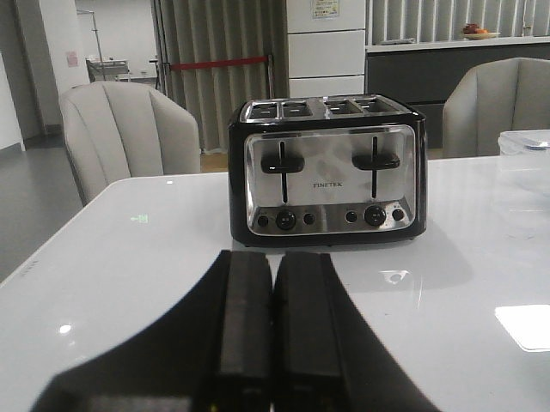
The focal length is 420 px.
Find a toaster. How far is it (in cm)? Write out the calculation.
Location: (327, 171)
Edges: (229, 174), (425, 166)
Size in the image = sqrt((425 - 229)^2 + (174 - 166)^2) = 196 px
Physical size: about 24.7 cm
Distance from the camera = focal length * physical size / size in the image = 420 * 24.7 / 196 = 52.9 cm
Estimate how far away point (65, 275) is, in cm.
53.6
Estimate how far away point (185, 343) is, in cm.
7.6
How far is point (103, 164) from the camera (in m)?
1.380
